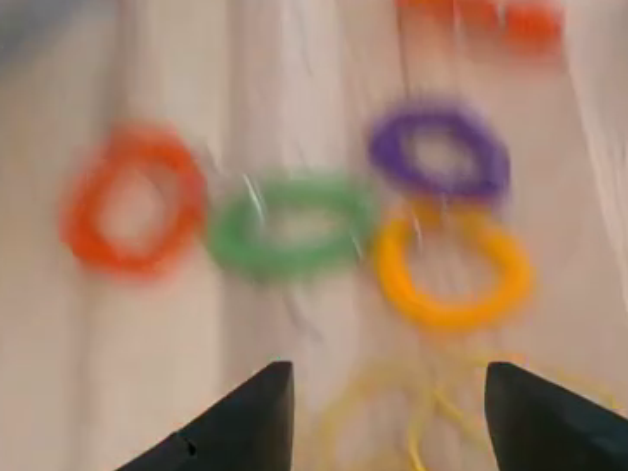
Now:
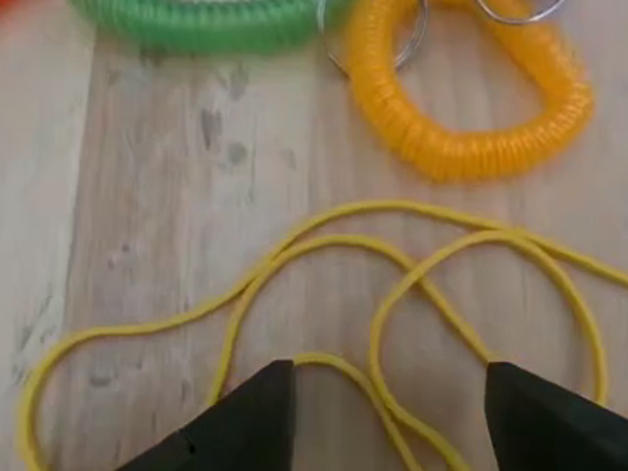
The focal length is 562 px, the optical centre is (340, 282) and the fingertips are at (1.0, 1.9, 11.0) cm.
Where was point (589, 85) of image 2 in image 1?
[533, 262]
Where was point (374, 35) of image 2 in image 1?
[390, 248]
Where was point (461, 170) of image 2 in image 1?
[457, 325]
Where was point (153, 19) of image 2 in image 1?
[258, 263]
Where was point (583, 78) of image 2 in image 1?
[527, 259]
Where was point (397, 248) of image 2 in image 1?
[422, 382]
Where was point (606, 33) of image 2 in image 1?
[542, 223]
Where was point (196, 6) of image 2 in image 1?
[282, 250]
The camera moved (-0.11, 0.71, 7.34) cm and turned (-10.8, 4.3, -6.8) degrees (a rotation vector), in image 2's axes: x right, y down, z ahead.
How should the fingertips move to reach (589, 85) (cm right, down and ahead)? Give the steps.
In image 1: (533, 262)
Lens distortion: small
With the camera's turn undone = (533, 262) rotated by (10.8, -4.3, 6.8) degrees = (498, 177)
Parallax in y = 177 - 85 = 92 px
Pixels from centre = 177 - 282 = -105 px
Depth = (focal length * move down - pixels from centre * move ahead) / parallax = (562 * 0.71 - (-105) * 7.34) / 92 = (399.02 - (-770.7)) / 92 = 1169.72 / 92 = 12.7 cm
Right of the camera = (x - centre x) * depth / focal length = (589 - 340) * 12.7 / 562 = 5.6 cm
Down from the camera = (y - centre y) * depth / focal length = (85 - 282) * 12.7 / 562 = -4.5 cm
Offset = (right, down, depth) - fingertips = (5.6, -4.5, 12.7) - (1.0, 1.9, 11.0) = (4.6, -6.4, 1.7) cm
Is that point where the fingertips would close? no
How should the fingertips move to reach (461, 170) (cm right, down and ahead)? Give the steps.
In image 1: (457, 325)
Lens distortion: small
With the camera's turn undone = (457, 325) rotated by (10.8, -4.3, 6.8) degrees = (414, 230)
Parallax in y = 230 - 170 = 60 px
Pixels from centre = 230 - 282 = -52 px
Depth = (focal length * move down - pixels from centre * move ahead) / parallax = (562 * 0.71 - (-52) * 7.34) / 60 = (399.02 - (-381.68)) / 60 = 780.7 / 60 = 13.0 cm
Right of the camera = (x - centre x) * depth / focal length = (461 - 340) * 13.0 / 562 = 2.8 cm
Down from the camera = (y - centre y) * depth / focal length = (170 - 282) * 13.0 / 562 = -2.6 cm
Offset = (right, down, depth) - fingertips = (2.8, -2.6, 13.0) - (1.0, 1.9, 11.0) = (1.8, -4.5, 2.0) cm
Is that point where the fingertips would close? no
